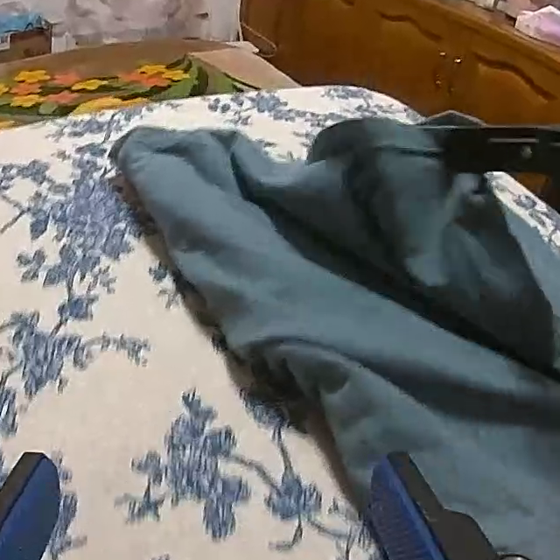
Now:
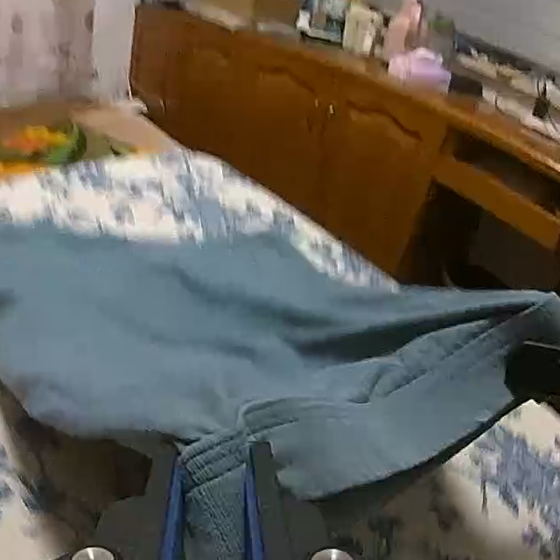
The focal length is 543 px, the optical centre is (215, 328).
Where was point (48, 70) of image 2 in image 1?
[157, 9]
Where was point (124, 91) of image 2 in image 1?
[235, 33]
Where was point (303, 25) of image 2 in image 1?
out of view
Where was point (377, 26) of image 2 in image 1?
out of view
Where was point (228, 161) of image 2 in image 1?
hidden
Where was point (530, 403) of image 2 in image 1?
out of view
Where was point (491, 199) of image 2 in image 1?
out of view
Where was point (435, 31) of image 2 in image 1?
out of view
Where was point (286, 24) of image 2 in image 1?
out of view
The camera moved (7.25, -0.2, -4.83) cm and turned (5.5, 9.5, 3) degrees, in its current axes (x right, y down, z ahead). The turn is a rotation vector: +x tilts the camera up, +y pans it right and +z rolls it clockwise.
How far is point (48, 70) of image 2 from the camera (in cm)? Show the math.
In image 1: (157, 9)
Lens distortion: too large to triangulate
Depth ≈ 190.1 cm
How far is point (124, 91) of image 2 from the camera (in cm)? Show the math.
In image 1: (235, 33)
Lens distortion: too large to triangulate
Depth ≈ 216.9 cm
